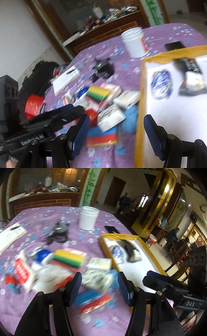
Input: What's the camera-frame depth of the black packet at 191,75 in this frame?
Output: 16.0 centimeters.
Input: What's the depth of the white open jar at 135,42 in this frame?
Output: 34.9 centimeters.
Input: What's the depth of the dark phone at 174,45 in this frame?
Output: 32.6 centimeters.
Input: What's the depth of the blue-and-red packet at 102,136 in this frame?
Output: 20.8 centimeters.
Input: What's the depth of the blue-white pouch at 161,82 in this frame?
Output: 21.5 centimeters.
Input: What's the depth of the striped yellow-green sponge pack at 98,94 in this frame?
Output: 29.3 centimeters.
